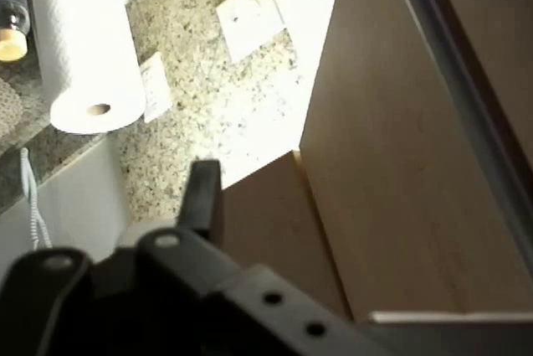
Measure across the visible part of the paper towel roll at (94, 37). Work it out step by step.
True size ≈ 15.8 cm
Endpoints: (38, 50), (130, 30)
Apparent size = sqrt((130 - 38)^2 + (50 - 30)^2) = 94 px
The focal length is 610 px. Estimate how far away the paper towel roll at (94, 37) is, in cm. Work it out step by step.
Distance from the camera = focal length * true size / apparent size = 610 * 15.8 / 94 = 102.5 cm
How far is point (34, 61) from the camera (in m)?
1.13
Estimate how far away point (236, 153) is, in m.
1.01
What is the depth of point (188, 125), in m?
1.08
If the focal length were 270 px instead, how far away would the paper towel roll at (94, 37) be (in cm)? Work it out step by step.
Distance from the camera = focal length * true size / apparent size = 270 * 15.8 / 94 = 45.4 cm
